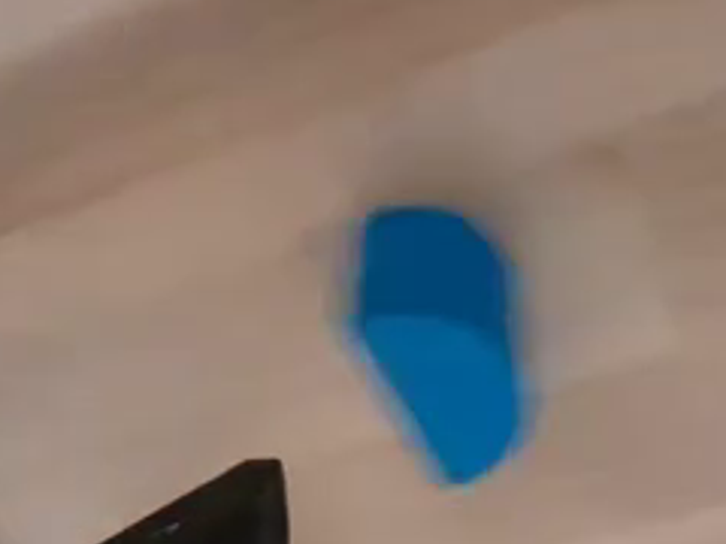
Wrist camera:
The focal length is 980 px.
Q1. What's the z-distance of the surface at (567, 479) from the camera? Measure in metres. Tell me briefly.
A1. 0.210 m.

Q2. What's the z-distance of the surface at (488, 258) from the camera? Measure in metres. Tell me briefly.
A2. 0.169 m.

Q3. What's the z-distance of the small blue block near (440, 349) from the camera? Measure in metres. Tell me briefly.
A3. 0.153 m.

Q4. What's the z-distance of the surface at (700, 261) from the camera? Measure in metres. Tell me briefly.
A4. 0.172 m.

